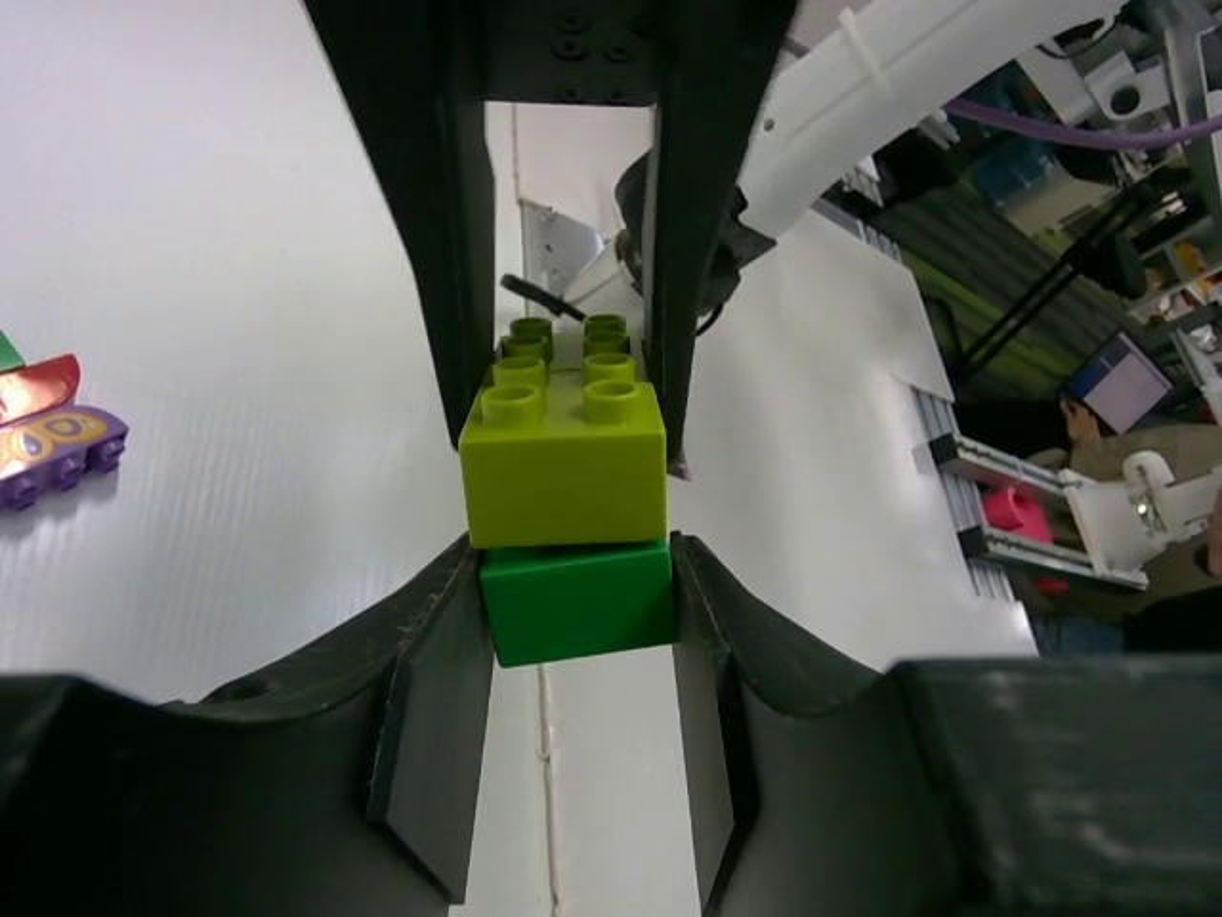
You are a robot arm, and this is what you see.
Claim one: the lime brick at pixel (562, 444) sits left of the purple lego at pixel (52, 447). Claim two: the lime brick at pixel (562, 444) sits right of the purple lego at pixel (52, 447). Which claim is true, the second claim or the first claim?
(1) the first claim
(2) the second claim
(2)

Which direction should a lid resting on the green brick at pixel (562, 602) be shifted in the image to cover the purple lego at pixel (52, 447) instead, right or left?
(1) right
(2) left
(2)

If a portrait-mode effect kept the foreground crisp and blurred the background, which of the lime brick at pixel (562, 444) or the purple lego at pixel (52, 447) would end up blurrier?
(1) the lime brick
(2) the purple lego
(2)

